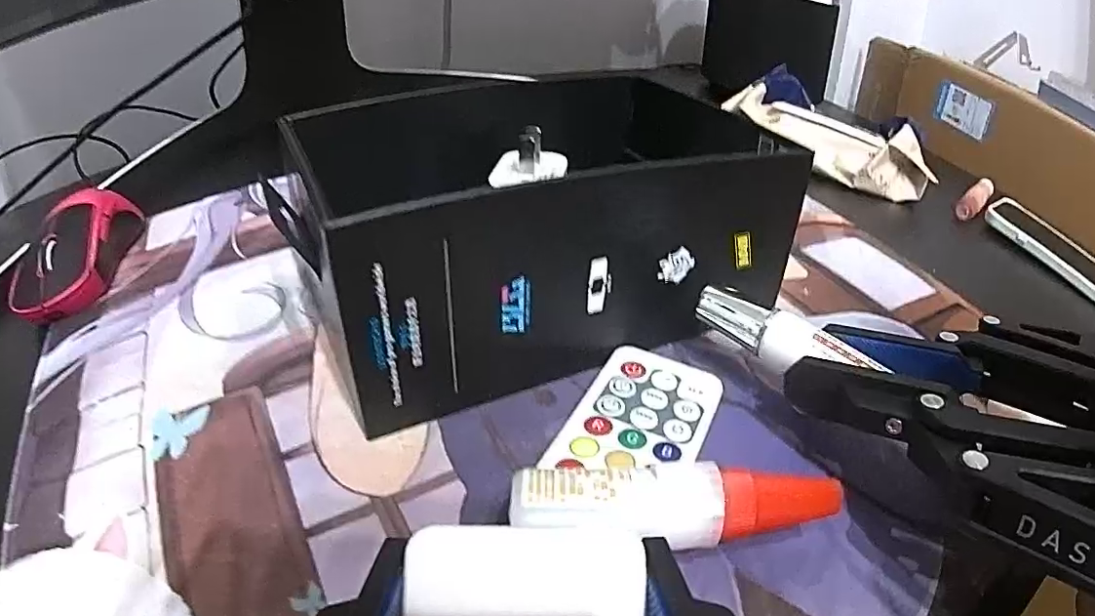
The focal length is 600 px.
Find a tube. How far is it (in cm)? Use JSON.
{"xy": [784, 336], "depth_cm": 17.5}
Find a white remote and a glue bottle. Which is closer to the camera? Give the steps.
White remote: pixel (630, 414), depth ≈ 18.0 cm
Glue bottle: pixel (676, 503), depth ≈ 13.1 cm
Compare the depths: 13.1 < 18.0
Closer: glue bottle
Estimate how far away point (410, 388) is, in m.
0.173
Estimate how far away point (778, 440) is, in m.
0.182
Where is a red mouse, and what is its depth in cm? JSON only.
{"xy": [78, 250], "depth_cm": 22.5}
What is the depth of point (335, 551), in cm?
15.0
